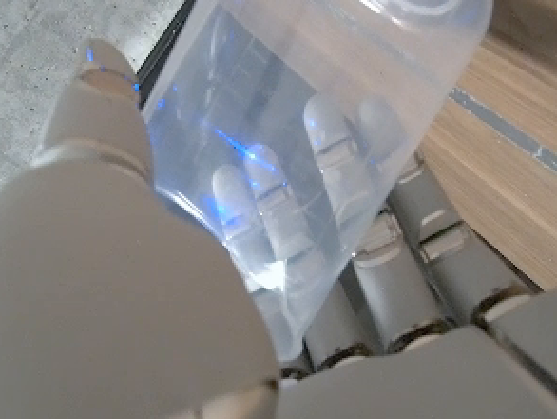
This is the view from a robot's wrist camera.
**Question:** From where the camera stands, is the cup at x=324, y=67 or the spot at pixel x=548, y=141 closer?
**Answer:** the cup at x=324, y=67

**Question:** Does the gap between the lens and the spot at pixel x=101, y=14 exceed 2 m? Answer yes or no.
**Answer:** no

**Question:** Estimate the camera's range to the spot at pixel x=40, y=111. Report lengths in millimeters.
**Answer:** 892 mm

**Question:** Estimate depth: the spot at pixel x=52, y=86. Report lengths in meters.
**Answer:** 0.880 m

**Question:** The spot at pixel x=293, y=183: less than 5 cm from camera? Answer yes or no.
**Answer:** no

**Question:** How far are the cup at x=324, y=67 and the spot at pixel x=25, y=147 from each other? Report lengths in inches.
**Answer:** 37.8 in

